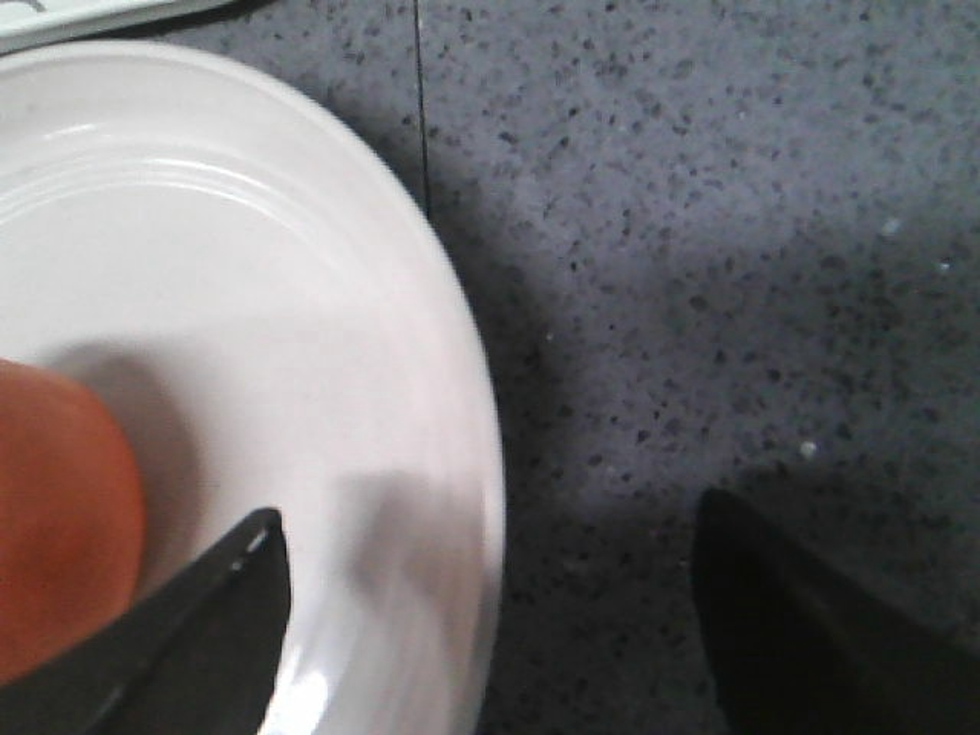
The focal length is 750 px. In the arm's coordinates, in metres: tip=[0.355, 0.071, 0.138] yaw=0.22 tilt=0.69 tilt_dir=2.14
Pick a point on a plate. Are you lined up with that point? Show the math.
Plate: at (216, 259)
Spot straight below the gripper: (504, 556)
Error right in the image ~ -0.065 m
Error up in the image ~ 0.064 m
Image right, in the arm's axes = (cos(yaw), sin(yaw)) = (cos(0.22), sin(0.22)) = (0.976, 0.218)
Image up, in the arm's axes = (-sin(yaw), cos(yaw)) = (-0.218, 0.976)
Move = error right * image right + error up * image up = -0.065 * (0.976, 0.218) + 0.064 * (-0.218, 0.976) = (-0.077, 0.048) m
New position = tip + move = (0.355, 0.071) + (-0.077, 0.048) = (0.278, 0.119) m
Length of the move = sqrt((-0.077)**2 + 0.048**2) = 0.091 m
Lined up (within 0.02 m)? 0.091 >= 0.02, so no
